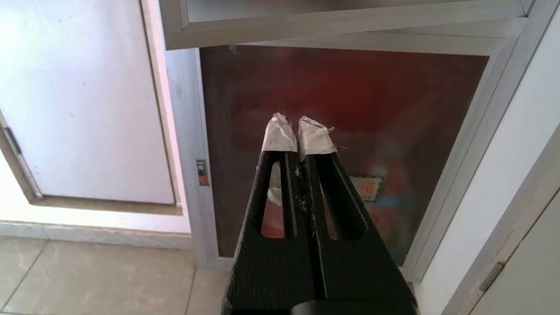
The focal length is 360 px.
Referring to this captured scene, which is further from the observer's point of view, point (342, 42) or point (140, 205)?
point (140, 205)

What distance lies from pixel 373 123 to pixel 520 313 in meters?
0.48

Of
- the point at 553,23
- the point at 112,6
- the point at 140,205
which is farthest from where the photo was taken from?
the point at 140,205

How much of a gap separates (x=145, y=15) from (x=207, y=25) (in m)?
0.49

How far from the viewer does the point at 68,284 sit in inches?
47.68

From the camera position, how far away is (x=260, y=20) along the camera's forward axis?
0.47 m

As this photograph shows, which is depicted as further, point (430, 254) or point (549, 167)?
point (430, 254)

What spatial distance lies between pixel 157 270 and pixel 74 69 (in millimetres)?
737

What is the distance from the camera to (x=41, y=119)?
3.451 ft

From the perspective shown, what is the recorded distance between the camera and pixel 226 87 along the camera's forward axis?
713mm

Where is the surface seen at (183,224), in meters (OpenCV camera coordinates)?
(-0.346, 0.239, 1.269)

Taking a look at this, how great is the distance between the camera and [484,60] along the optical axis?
65.1 centimetres

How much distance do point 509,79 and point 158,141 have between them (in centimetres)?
90.8

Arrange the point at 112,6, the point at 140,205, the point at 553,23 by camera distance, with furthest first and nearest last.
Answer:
the point at 140,205
the point at 112,6
the point at 553,23

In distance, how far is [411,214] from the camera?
92.9 cm

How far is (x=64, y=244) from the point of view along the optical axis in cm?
132.2

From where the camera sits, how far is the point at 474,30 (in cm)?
60.8

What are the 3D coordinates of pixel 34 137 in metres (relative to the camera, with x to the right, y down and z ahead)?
(-0.790, -0.064, 1.097)

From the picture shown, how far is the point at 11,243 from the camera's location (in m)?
1.31

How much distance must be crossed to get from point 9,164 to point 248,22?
43.43 inches

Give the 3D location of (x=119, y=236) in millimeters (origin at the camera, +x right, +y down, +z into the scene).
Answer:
(-603, 297, 1316)

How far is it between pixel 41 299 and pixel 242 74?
1.08m

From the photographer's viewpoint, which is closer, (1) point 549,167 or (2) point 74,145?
(1) point 549,167
